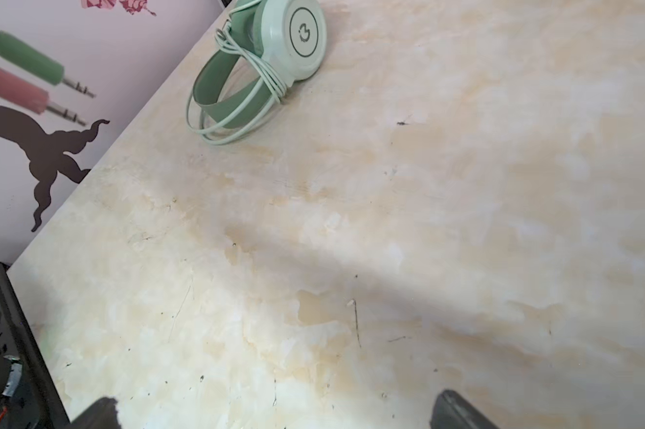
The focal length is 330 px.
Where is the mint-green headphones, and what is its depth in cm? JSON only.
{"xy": [274, 32], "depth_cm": 38.3}
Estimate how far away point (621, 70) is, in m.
0.254
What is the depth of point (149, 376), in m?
0.318
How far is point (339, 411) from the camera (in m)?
0.226
